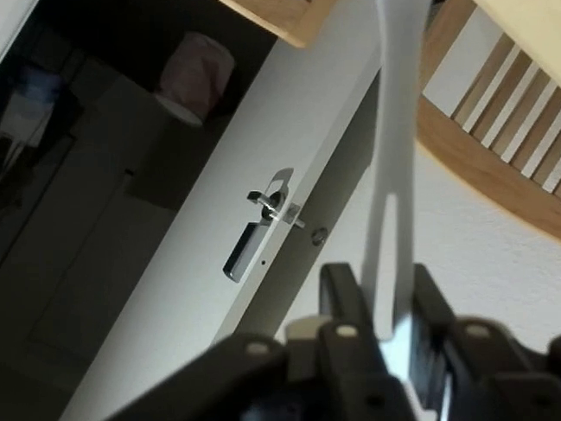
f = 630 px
Question: The point at (221, 90) vs the point at (162, 170): is the first one nearer the camera? Yes or no?
Answer: Yes.

Question: Guess how far the point at (108, 126) is from the lens.
Answer: 4.70 m.

Question: Tell me how far into the scene the point at (132, 340) sits, measured from the camera.
Answer: 2.24 m.

Question: At what distance from the camera does the point at (107, 188) appear?
Answer: 4.76 m.

Question: Less than 6.9 m between the lens and the point at (55, 223)? Yes or no?
Answer: Yes.

Question: What's the depth of the point at (45, 55) in this frame?
Answer: 4.48 m.

